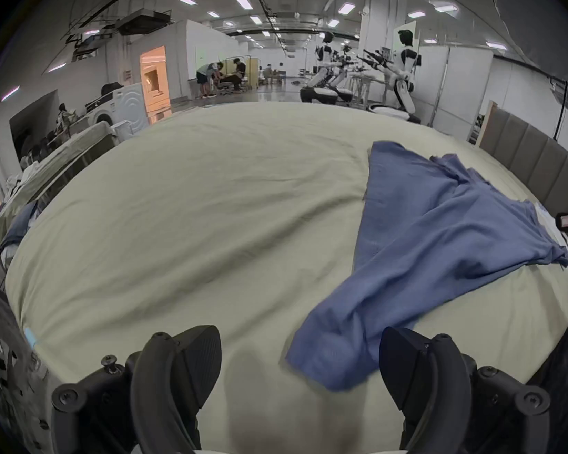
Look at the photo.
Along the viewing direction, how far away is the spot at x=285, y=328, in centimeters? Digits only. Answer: 13.0
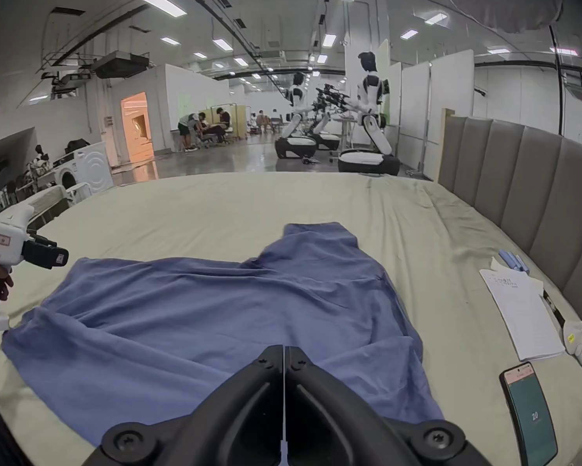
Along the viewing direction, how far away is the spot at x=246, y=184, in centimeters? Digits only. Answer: 83.7
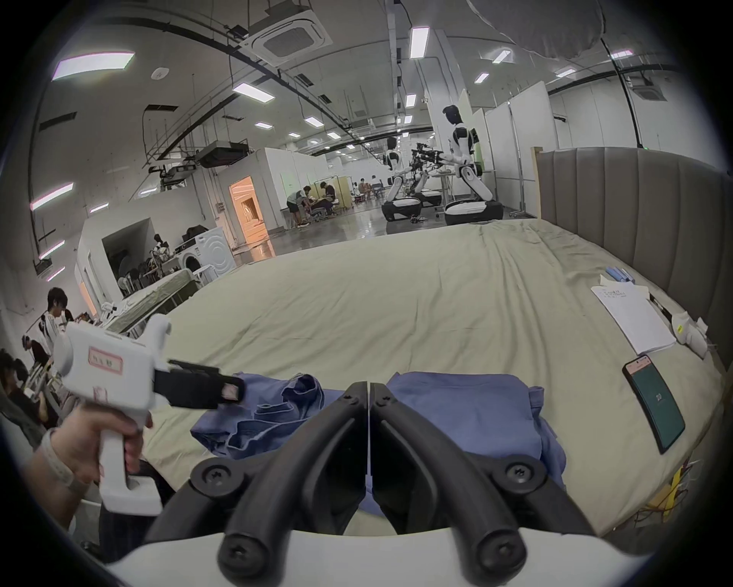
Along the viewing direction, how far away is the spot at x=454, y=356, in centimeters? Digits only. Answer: 29.7
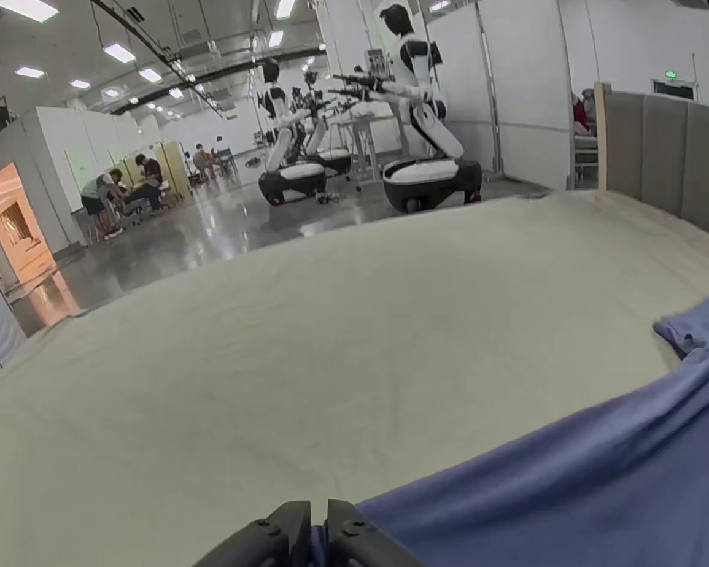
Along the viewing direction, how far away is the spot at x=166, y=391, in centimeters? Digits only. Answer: 41.7
